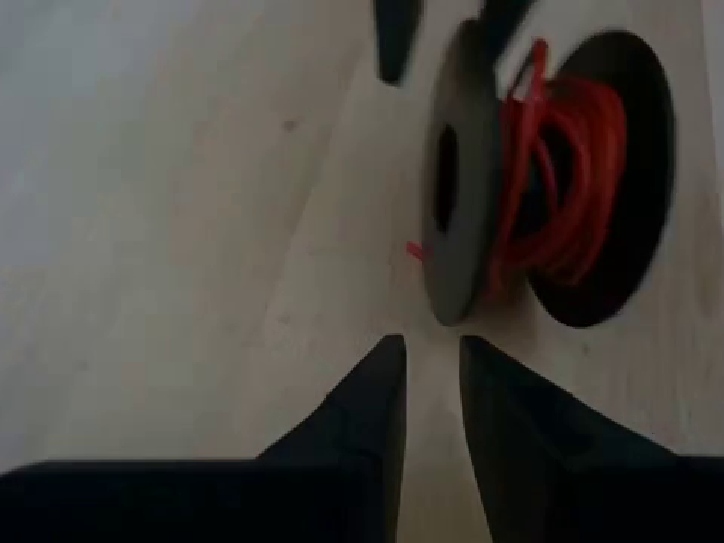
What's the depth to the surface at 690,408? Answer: 12.1 centimetres
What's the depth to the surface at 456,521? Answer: 11.2 centimetres
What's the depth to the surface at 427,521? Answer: 11.2 centimetres
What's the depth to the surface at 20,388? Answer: 13.2 centimetres
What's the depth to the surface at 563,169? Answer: 10.1 centimetres
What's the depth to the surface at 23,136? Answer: 17.3 centimetres
